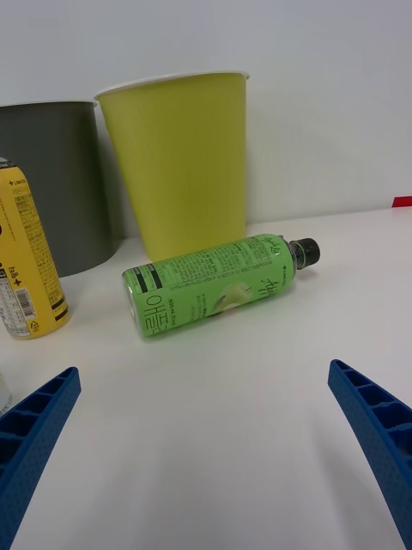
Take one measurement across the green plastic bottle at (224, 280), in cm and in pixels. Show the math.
True size ≈ 6.1 cm
Opposite edges: (216, 247), (232, 308)
Size in the image = √((232 − 216)² + (308 − 247)²) = 63 px
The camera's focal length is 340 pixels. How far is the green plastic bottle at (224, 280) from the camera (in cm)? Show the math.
Distance from the camera = focal length × true size / size in the image = 340 × 6.1 / 63 = 32.9 cm
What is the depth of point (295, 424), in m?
0.205
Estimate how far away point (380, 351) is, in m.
0.256
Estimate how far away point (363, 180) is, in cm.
58.7
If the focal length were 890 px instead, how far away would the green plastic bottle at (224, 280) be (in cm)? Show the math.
Distance from the camera = focal length × true size / size in the image = 890 × 6.1 / 63 = 86.2 cm
